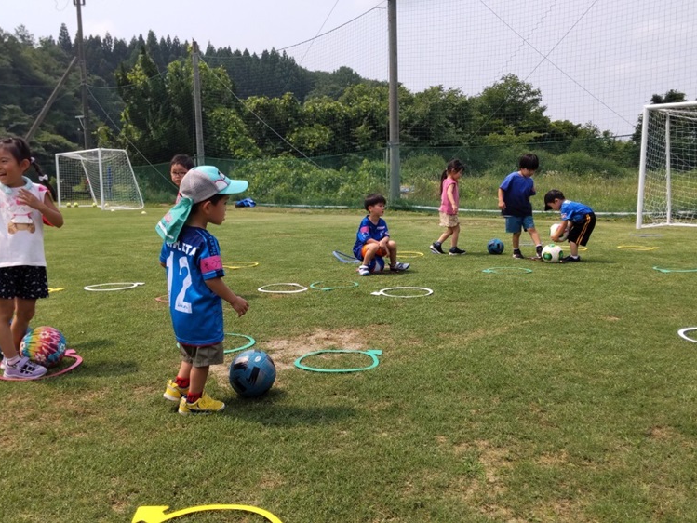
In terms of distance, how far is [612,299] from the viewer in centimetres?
684

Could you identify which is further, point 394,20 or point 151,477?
point 394,20

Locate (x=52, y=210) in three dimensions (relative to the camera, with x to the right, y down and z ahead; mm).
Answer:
(-2315, -397, 4773)

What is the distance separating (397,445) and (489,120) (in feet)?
80.0

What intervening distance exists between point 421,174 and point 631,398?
867 inches

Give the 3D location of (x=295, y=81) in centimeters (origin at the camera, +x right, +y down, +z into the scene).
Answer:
(-316, -1077, 3621)

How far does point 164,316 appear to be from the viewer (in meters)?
6.51

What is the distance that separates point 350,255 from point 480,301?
4820 millimetres

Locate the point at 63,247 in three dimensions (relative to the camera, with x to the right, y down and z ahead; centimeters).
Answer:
(-640, -33, 1370)

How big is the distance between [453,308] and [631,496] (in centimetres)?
385

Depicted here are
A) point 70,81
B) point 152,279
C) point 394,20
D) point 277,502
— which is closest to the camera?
point 277,502

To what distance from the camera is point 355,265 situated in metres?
9.92

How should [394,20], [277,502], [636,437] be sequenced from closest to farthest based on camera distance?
[277,502], [636,437], [394,20]

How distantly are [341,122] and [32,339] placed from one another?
107ft

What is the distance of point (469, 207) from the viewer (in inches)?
900

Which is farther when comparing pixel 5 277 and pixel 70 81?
pixel 70 81

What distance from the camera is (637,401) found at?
3.85m

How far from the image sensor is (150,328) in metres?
6.01

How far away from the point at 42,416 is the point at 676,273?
26.6ft

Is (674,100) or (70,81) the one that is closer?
(674,100)

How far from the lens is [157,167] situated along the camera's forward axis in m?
36.8

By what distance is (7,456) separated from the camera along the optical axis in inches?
132

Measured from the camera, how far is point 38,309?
279 inches
